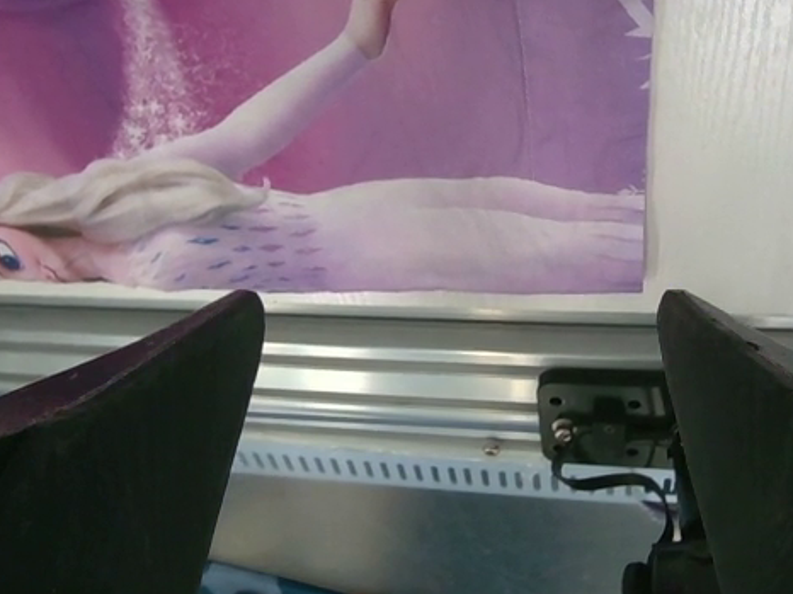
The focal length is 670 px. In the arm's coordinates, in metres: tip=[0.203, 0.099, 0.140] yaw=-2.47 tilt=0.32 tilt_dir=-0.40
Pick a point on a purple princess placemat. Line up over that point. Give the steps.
Purple princess placemat: pixel (356, 48)
Spot straight below the gripper: (514, 75)
Offset right in the image ~ -0.061 m
Offset up in the image ~ 0.007 m
Image right, in the arm's axes = (cos(yaw), sin(yaw)) = (cos(-2.47), sin(-2.47)) = (-0.783, -0.622)
Image up, in the arm's axes = (-sin(yaw), cos(yaw)) = (0.622, -0.783)
Move = offset right * image right + offset up * image up = -0.061 * (-0.783, -0.622) + 0.007 * (0.622, -0.783) = (0.052, 0.032) m
Target = tip + move = (0.203, 0.099) + (0.052, 0.032) = (0.255, 0.131) m
Distance to move = sqrt(0.052**2 + 0.032**2) = 0.061 m
Lined up before moving (within 0.02 m)? 0.061 >= 0.02, so no
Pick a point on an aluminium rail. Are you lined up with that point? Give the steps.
Aluminium rail: pixel (439, 356)
Spot straight below the gripper: (514, 75)
Offset right in the image ~ -0.033 m
Offset up in the image ~ -0.170 m
Image right, in the arm's axes = (cos(yaw), sin(yaw)) = (cos(-2.47), sin(-2.47)) = (-0.783, -0.622)
Image up, in the arm's axes = (-sin(yaw), cos(yaw)) = (0.622, -0.783)
Move = offset right * image right + offset up * image up = -0.033 * (-0.783, -0.622) + (-0.170) * (0.622, -0.783) = (-0.080, 0.154) m
Target = tip + move = (0.203, 0.099) + (-0.080, 0.154) = (0.123, 0.253) m
Distance to move = sqrt((-0.080)**2 + 0.154**2) = 0.174 m
Lined up (within 0.02 m)? 0.174 >= 0.02, so no
